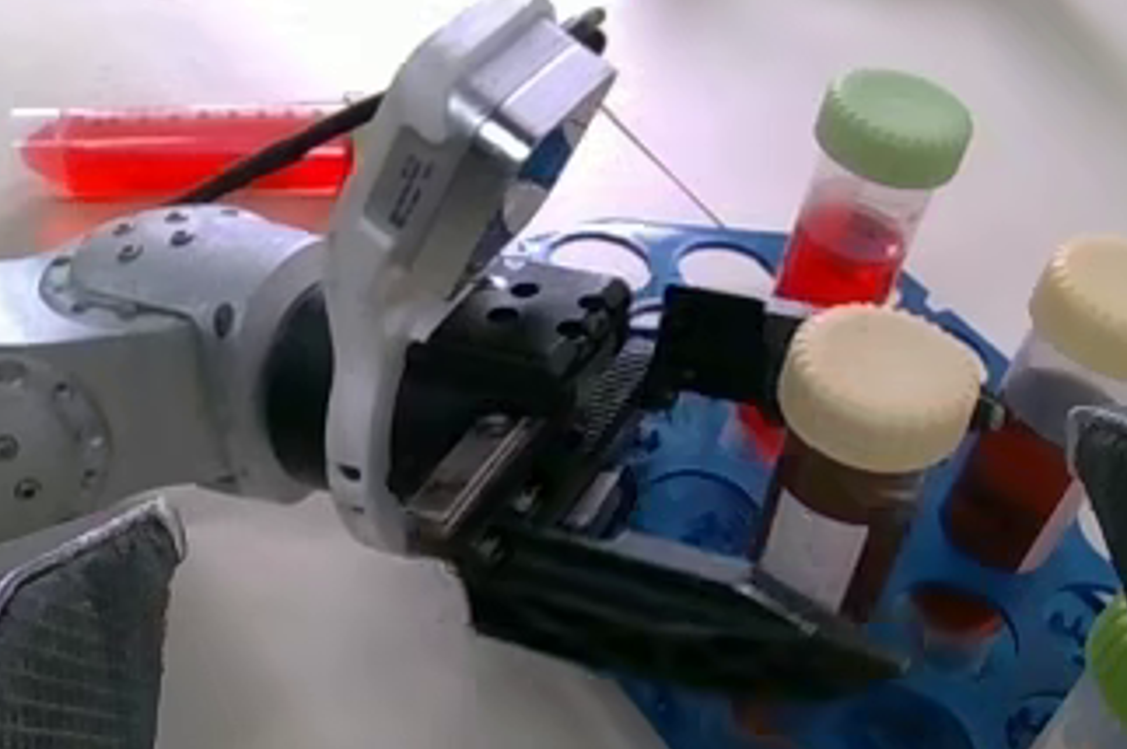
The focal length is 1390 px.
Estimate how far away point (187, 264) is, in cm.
27.5
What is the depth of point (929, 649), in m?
0.284
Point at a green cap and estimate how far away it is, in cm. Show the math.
Location: (894, 124)
Endpoints: (821, 105), (964, 152)
Span in pixels = √((964 − 821)² + (152 − 105)²) = 151 px
Actual span ≈ 3.2 cm
Depth = focal length × actual span / span in pixels = 1390 × 3.2 / 151 = 29.5 cm
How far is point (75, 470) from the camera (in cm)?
27.3
